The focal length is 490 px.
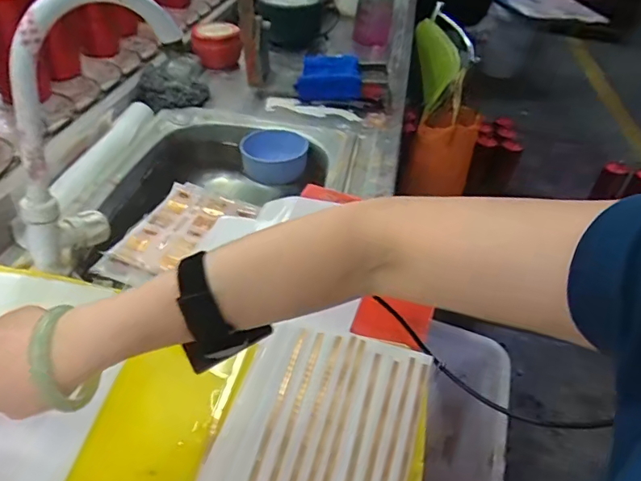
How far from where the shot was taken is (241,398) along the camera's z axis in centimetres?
43.4

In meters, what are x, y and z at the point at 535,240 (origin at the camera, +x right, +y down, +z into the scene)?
(0.118, 0.000, 0.269)

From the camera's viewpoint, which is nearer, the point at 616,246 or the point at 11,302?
the point at 616,246

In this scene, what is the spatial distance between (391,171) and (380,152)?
0.06 m

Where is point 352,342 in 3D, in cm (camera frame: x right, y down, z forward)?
(3.2, 10.4, 49.8)

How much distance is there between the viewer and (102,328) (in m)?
0.32

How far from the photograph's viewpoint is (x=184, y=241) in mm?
683

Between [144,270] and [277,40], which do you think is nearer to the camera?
[144,270]

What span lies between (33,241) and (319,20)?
37.47 inches

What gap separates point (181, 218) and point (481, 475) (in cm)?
71.7

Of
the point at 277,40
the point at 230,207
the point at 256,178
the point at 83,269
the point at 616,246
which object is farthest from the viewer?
the point at 277,40

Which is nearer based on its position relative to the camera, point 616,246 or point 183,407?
point 616,246

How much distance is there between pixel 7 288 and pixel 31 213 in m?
0.08

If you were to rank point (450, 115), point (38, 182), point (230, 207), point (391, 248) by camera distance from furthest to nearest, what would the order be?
1. point (450, 115)
2. point (230, 207)
3. point (38, 182)
4. point (391, 248)

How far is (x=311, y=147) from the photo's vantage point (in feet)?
2.68

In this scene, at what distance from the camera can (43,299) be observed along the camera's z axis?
50.4 cm

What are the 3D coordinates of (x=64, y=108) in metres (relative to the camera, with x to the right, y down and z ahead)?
(-0.419, -0.217, 0.803)

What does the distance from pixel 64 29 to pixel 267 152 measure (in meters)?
0.43

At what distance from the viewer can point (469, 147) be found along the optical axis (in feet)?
3.72

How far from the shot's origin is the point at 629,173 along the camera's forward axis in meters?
2.02

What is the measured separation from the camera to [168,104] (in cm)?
87.9

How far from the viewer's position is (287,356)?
47.6cm

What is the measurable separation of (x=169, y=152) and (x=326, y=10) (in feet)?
2.03
